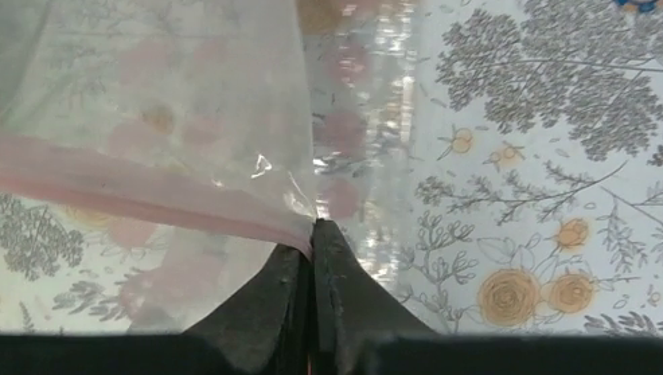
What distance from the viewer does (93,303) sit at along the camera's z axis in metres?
0.352

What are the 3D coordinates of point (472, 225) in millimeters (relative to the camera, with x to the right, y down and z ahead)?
(86, 23, 360)

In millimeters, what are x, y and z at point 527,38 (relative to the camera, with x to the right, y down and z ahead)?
(114, -87, 337)

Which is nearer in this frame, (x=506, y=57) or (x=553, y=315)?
(x=506, y=57)

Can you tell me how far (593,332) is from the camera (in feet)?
1.258

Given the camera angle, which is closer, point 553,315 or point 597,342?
point 597,342

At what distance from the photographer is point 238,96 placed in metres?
0.327

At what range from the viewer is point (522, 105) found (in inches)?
13.60

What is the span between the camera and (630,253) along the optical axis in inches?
14.67

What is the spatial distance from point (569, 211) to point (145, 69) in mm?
267

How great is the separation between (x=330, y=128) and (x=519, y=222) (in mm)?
131

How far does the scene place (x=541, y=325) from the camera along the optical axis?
0.379m

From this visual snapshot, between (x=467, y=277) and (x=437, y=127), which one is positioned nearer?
(x=437, y=127)

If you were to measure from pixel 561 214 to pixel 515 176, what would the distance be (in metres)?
0.039

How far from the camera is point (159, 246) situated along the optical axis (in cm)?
34.8

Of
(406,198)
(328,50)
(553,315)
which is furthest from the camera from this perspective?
(553,315)

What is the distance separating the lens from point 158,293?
0.354m

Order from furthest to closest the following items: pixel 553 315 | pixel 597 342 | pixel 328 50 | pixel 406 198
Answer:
1. pixel 553 315
2. pixel 406 198
3. pixel 328 50
4. pixel 597 342

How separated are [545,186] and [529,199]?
0.042 ft

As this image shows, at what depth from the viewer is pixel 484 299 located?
0.372 m

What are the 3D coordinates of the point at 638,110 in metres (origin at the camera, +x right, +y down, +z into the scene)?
(0.185, -0.046, 0.352)
